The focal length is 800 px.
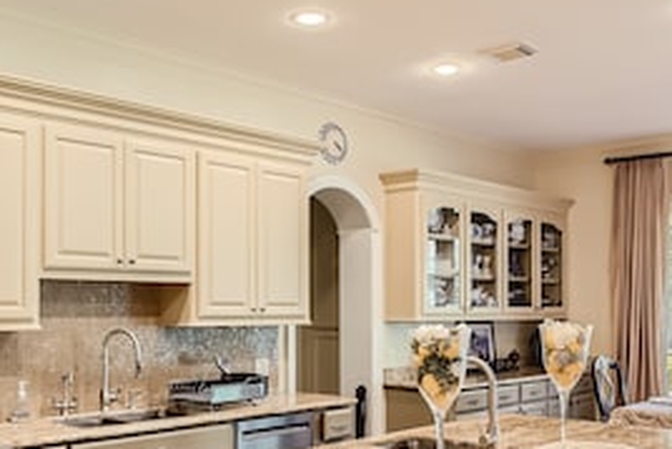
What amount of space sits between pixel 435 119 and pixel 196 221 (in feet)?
8.63

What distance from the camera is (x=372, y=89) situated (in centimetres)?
549

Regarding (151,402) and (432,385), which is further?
(151,402)

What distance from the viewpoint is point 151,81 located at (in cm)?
459

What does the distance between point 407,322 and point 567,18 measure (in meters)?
2.68

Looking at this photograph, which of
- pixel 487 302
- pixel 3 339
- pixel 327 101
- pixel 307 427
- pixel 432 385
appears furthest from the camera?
pixel 487 302

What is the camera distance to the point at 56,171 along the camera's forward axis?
379 centimetres

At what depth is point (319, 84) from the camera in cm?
535

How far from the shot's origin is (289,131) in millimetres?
5404

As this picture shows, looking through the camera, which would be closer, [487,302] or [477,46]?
[477,46]

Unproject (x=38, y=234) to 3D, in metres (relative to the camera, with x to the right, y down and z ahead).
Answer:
(-1.40, 0.05, 3.70)

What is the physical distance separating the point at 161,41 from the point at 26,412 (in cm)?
209

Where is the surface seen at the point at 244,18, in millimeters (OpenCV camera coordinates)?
(-467, -1019, 4117)

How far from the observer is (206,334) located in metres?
4.80

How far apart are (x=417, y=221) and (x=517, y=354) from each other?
2128mm

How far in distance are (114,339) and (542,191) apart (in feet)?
15.9

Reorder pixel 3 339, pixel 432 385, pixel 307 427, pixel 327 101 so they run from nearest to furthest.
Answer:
1. pixel 432 385
2. pixel 3 339
3. pixel 307 427
4. pixel 327 101

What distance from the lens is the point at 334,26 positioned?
167 inches

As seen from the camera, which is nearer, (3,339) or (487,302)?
(3,339)

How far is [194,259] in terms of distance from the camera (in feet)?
14.4

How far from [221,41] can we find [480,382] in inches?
134

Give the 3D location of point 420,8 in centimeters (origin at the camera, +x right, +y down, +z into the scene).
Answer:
(40, -104, 404)

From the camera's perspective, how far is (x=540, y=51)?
4.74 metres
